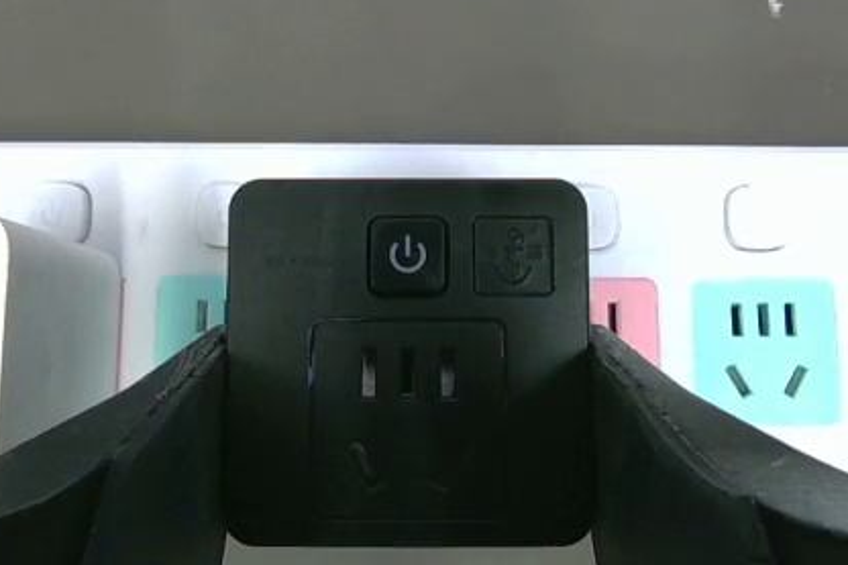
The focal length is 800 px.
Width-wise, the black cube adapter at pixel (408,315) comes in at 55 mm.
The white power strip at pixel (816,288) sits 176 mm from the camera.
